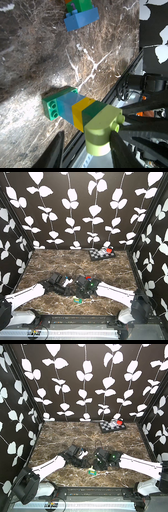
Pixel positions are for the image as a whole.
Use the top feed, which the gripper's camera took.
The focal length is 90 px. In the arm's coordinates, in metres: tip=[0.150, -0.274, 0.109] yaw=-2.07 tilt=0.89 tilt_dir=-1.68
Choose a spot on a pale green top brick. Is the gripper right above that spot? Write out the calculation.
Pale green top brick: at (98, 130)
Where the gripper would land: (85, 134)
Gap right in the image ≈ 0.003 m
Gap up in the image ≈ 0.009 m
Image right, in the arm's axes = (cos(yaw), sin(yaw)) = (cos(-2.07), sin(-2.07)) = (-0.479, -0.878)
Image up, in the arm's axes = (-sin(yaw), cos(yaw)) = (0.878, -0.479)
Move = gap right · image right + gap up · image up = 0.003 · (-0.479, -0.878) + 0.009 · (0.878, -0.479) = (0.006, -0.007) m
Target = tip + move = (0.150, -0.274) + (0.006, -0.007) = (0.156, -0.281) m
Distance to move = √(0.006² + (-0.007)²) = 0.009 m
Lined up (within 0.02 m)? 0.009 < 0.02, so yes
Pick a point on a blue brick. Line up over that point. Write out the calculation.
Blue brick: at (81, 18)
Where the gripper would land: (85, 134)
Gap right in the image ≈ 0.059 m (measured parallel to the ground, though from here the point appears left of the landing spot)
Gap up in the image ≈ 0.134 m
Image right, in the arm's axes = (cos(yaw), sin(yaw)) = (cos(-2.07), sin(-2.07)) = (-0.479, -0.878)
Image up, in the arm's axes = (-sin(yaw), cos(yaw)) = (0.878, -0.479)
Move = gap right · image right + gap up · image up = 0.059 · (-0.479, -0.878) + 0.134 · (0.878, -0.479) = (0.089, -0.116) m
Target = tip + move = (0.150, -0.274) + (0.089, -0.116) = (0.239, -0.390) m
Distance to move = √(0.089² + (-0.116)²) = 0.146 m
Already lined up (within 0.02 m)? 0.146 ≥ 0.02, so no
